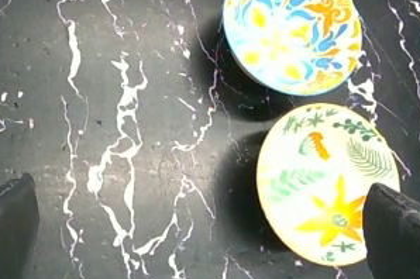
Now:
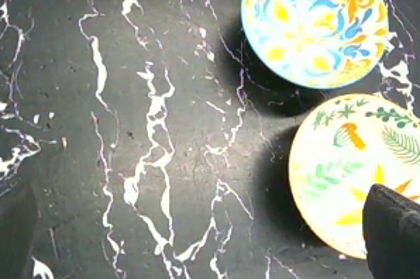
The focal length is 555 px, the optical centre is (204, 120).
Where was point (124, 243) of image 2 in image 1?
[83, 231]
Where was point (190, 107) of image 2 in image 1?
[162, 102]
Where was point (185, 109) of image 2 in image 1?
[156, 103]
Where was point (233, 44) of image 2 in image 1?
[209, 44]
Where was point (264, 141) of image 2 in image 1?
[231, 143]
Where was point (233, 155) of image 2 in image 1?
[200, 153]
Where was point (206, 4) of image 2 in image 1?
[186, 2]
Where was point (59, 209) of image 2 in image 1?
hidden
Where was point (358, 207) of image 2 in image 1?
[318, 214]
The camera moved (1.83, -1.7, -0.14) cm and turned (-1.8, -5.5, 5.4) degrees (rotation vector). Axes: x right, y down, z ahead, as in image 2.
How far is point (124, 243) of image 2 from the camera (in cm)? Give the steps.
In image 1: (83, 231)
Lens distortion: small
Corrected for the turn = (83, 231) rotated by (1.8, 5.5, -5.4) degrees = (148, 220)
Disparity in x = 148 - 124 = 24 px
Pixels from centre = 148 - 204 = -56 px
Depth = (focal length · move right - pixels from centre · move ahead) / disparity = (555 · 1.83 - (-56) · (-0.14)) / 24 = (1015.65 - 7.84) / 24 = 1007.81 / 24 = 42.0 cm
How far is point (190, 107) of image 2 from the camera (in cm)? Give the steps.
In image 1: (162, 102)
Lens distortion: small
Corrected for the turn = (162, 102) rotated by (1.8, 5.5, -5.4) degrees = (213, 86)
Disparity in x = 213 - 190 = 23 px
Pixels from centre = 213 - 204 = 9 px
Depth = (focal length · move right - pixels from centre · move ahead) / disparity = (555 · 1.83 - 9 · (-0.14)) / 23 = (1015.65 - (-1.26)) / 23 = 1016.91 / 23 = 44.2 cm
